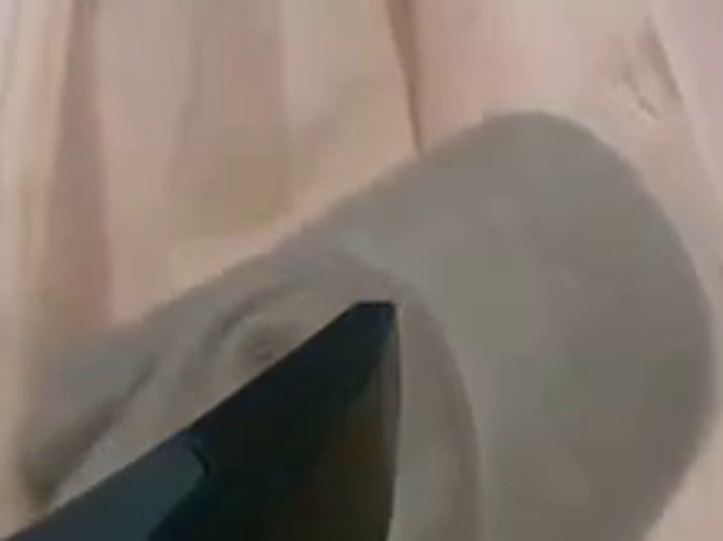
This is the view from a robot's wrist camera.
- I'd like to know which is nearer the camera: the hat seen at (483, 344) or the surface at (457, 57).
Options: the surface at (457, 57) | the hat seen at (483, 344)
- the hat seen at (483, 344)
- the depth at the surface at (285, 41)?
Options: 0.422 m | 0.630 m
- 0.422 m
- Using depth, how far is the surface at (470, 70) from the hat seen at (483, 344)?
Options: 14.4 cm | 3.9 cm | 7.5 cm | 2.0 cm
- 14.4 cm
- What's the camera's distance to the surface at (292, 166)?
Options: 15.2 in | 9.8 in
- 15.2 in
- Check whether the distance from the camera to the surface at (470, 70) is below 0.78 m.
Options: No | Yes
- Yes
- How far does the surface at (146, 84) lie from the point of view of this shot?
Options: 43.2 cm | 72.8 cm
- 43.2 cm
